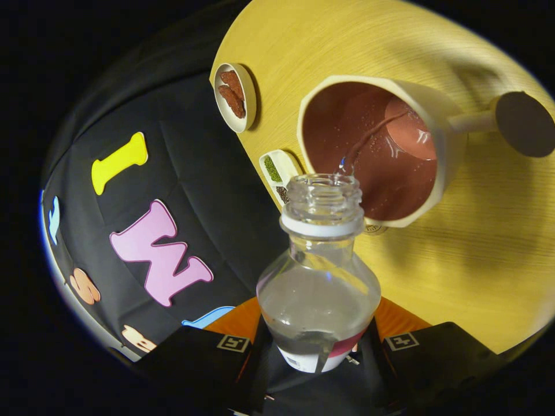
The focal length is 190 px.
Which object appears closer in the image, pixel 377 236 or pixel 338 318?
pixel 338 318

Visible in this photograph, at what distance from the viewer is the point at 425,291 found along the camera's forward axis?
0.205 m

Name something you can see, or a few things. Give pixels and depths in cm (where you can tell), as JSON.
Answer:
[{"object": "yellow wood-grain counter", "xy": [494, 242]}, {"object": "cup", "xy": [375, 147]}, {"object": "dark round coaster", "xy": [525, 124]}, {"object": "small round dish", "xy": [235, 97], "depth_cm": 32.2}, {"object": "clear plastic bottle", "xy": [319, 289]}, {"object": "small oblong dish", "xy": [278, 174], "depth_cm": 38.9}]

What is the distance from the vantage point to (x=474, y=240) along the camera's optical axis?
107 mm

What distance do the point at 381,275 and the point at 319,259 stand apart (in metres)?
0.312

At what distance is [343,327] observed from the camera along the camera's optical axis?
0.064 meters

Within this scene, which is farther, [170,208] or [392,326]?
[170,208]

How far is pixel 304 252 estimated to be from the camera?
0.077m

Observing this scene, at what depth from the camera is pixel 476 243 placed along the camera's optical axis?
0.345ft

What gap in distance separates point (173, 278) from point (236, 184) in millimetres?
438

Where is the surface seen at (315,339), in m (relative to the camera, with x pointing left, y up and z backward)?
(-0.014, -0.070, -0.066)

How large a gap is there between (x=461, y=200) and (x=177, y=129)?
77.9 centimetres

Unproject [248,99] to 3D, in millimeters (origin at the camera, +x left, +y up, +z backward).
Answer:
(61, 212, -273)

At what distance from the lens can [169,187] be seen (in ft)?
1.838

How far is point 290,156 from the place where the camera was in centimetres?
31.4

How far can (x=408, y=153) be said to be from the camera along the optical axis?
0.381ft

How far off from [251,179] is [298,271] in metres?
0.577

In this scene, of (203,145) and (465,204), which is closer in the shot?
(465,204)
